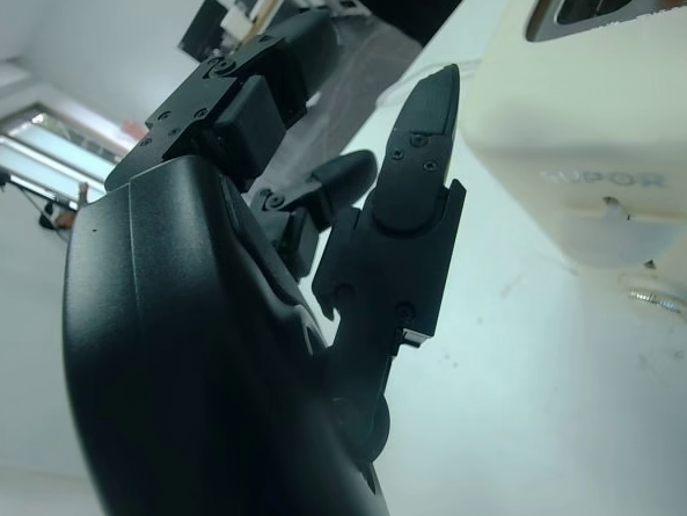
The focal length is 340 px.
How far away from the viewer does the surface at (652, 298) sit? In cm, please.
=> about 16.0cm
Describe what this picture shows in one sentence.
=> A black robotic hand with jointed fingers reaches over a white surface beside a cream-coloured appliance, with a blurry room in the background.
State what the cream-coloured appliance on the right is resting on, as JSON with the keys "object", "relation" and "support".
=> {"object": "cream-coloured appliance", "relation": "on", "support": "white table"}
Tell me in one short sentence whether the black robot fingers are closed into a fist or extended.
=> The black robot fingers are extended.
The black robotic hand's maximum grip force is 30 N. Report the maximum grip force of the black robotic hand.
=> The black robotic hand's maximum grip force is 30 N.
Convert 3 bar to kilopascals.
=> 300 kilopascals
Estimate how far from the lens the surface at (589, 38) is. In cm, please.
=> about 11.7cm
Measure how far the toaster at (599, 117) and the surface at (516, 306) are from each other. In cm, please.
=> about 17.4cm
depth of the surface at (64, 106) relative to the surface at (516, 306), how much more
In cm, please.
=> about 303.8cm
